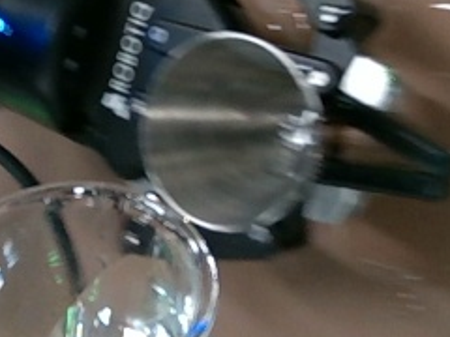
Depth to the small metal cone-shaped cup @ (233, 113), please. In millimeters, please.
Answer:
191 millimeters or so.
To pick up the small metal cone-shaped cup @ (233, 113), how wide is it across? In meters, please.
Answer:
That'd be about 0.047 meters.
